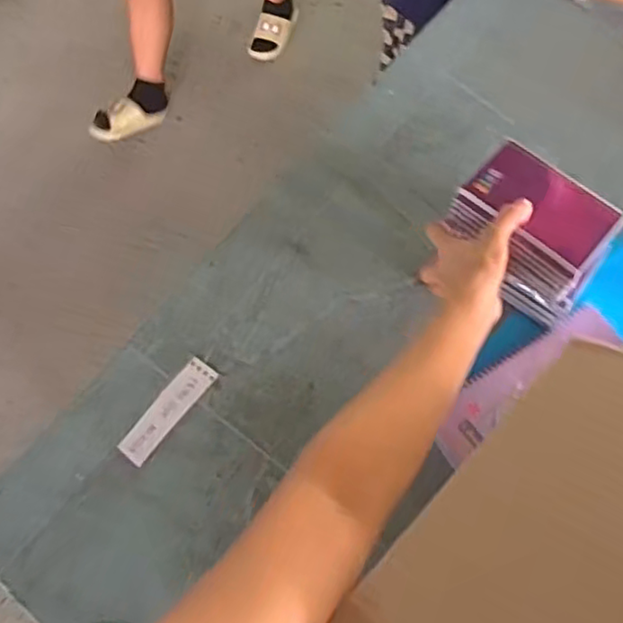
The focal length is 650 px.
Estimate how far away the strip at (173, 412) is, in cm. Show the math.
Opposite edges: (208, 365), (125, 459)
Actual span ≈ 12.3 cm
Span in the image = √((208 − 125)² + (459 − 365)²) = 125 px
Depth = focal length × actual span ÷ span in the image = 650 × 12.3 ÷ 125 = 64.0 cm
